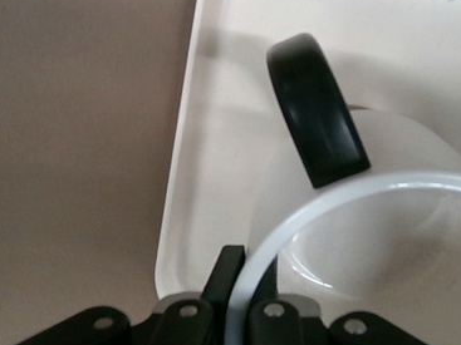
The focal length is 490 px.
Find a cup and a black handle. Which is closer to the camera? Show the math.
Cup: at (423, 266), depth ~ 20.0 cm
Black handle: at (317, 107), depth ~ 12.1 cm
Depths: 12.1 < 20.0
Answer: black handle
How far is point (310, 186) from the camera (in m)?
0.13
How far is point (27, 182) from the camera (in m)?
0.21
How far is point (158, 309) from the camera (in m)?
0.12
